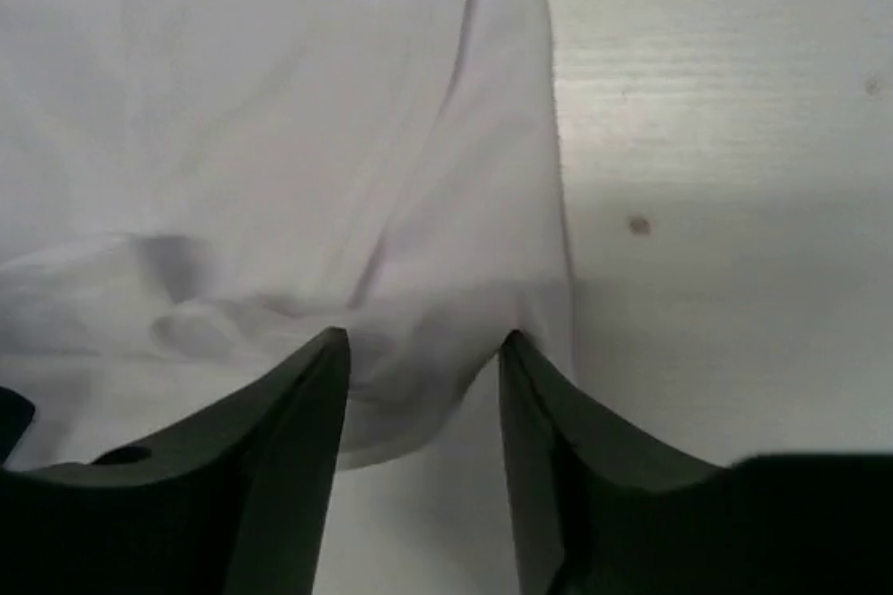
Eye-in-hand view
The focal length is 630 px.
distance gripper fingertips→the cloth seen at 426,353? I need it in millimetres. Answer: 51 mm
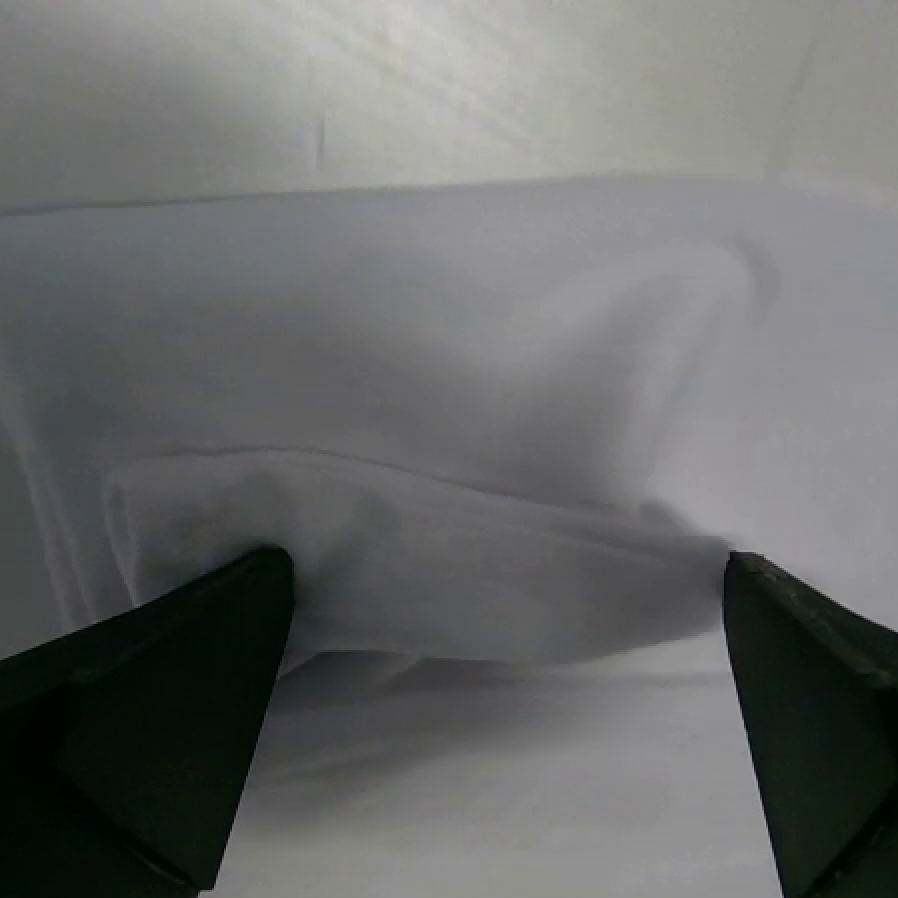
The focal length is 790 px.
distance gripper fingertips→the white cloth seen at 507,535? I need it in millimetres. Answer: 12 mm
